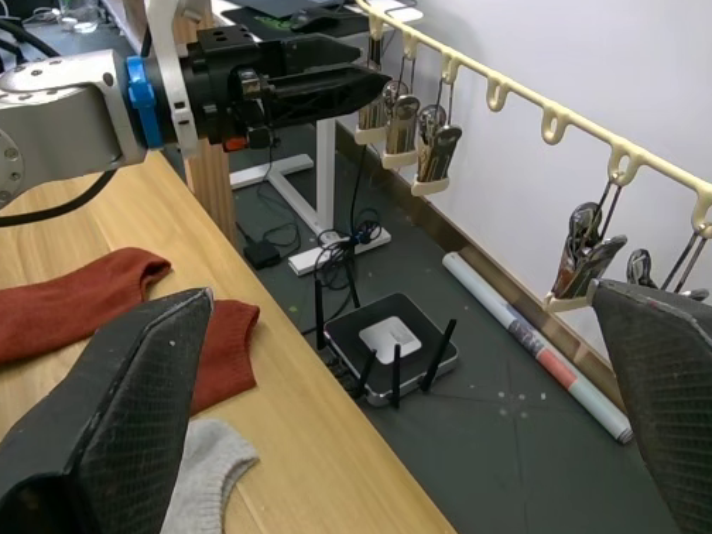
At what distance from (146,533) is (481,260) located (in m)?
1.359

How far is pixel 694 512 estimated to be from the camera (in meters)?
0.077

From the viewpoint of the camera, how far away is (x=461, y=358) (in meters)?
1.236

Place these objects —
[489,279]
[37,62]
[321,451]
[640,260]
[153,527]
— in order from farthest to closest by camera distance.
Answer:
[489,279] > [321,451] > [37,62] > [640,260] > [153,527]

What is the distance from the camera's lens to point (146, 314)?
0.271 feet

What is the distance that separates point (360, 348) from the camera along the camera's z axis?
1186 millimetres

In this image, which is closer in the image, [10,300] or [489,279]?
[10,300]

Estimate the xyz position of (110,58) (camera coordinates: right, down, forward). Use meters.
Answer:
(-0.125, -0.106, 0.275)

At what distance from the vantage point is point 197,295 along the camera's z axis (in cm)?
9.8

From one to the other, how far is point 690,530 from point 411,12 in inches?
51.14

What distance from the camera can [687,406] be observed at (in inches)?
3.07

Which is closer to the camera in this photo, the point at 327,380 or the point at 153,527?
the point at 153,527

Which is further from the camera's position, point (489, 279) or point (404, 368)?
point (489, 279)

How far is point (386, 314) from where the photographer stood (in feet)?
4.147

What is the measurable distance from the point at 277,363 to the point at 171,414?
0.371 metres

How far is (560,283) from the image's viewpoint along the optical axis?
0.849 ft

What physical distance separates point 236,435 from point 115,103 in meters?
0.235

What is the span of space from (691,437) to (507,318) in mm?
1248

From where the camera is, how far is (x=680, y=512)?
0.081 meters

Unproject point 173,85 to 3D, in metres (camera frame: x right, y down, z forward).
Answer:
(-0.092, -0.092, 0.274)

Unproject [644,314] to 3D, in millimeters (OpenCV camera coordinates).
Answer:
(47, 8, 89)

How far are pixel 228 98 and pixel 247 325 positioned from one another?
0.220 m

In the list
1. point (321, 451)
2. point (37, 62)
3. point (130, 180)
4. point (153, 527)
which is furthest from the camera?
point (130, 180)
